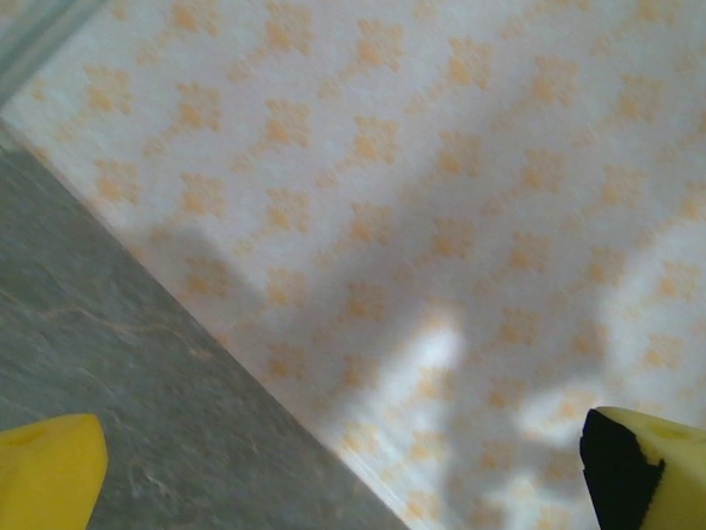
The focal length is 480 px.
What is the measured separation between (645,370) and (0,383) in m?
0.676

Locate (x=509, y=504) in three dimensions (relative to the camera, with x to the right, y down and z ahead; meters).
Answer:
(0.218, 0.332, 0.666)

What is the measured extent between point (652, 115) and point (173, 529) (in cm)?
59.9

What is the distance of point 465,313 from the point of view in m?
0.577

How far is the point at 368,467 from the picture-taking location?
63.6cm

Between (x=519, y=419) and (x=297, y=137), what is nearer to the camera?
(x=297, y=137)

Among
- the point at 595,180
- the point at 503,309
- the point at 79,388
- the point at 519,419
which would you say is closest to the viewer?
the point at 79,388

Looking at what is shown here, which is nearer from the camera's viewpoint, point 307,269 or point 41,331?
point 41,331

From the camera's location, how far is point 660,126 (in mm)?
519

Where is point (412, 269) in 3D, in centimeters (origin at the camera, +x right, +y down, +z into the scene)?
(6.9, 0.5, 55.8)

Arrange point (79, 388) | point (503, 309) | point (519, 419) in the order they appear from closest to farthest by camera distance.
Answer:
point (79, 388)
point (503, 309)
point (519, 419)

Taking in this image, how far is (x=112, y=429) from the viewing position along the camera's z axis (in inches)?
13.67

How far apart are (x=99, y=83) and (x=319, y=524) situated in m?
0.511

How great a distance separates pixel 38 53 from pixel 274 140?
24.6 centimetres

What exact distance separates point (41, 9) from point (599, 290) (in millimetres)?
660

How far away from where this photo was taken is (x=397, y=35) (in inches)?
18.96

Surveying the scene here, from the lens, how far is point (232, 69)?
0.484 m

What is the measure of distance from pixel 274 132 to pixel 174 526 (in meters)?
0.373

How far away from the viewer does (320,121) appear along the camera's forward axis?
504 mm

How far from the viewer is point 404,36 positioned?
0.482m

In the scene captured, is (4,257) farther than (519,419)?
No

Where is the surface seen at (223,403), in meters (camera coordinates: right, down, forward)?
(-0.133, 0.142, 0.485)

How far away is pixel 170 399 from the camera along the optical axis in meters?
0.421
